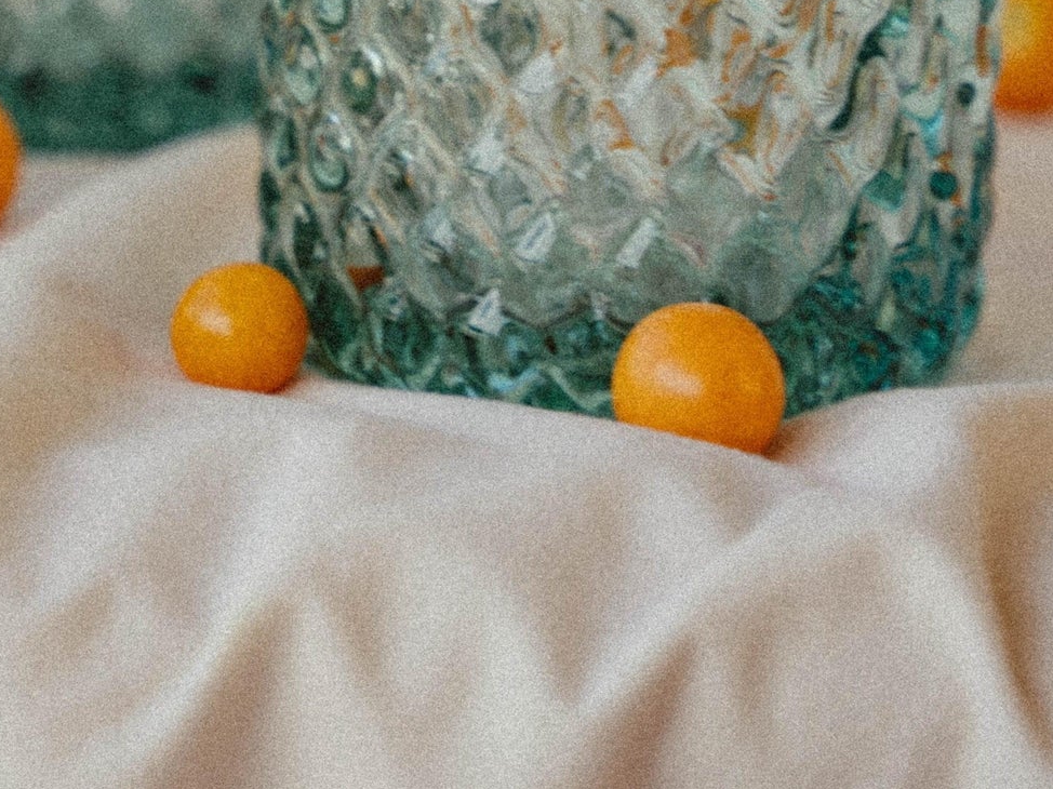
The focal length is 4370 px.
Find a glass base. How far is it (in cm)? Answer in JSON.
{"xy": [589, 342], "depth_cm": 48.2}
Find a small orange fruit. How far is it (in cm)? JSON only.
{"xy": [701, 377], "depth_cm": 46.4}
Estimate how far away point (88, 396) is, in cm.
48.6
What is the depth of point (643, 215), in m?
0.479
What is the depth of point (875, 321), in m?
0.490
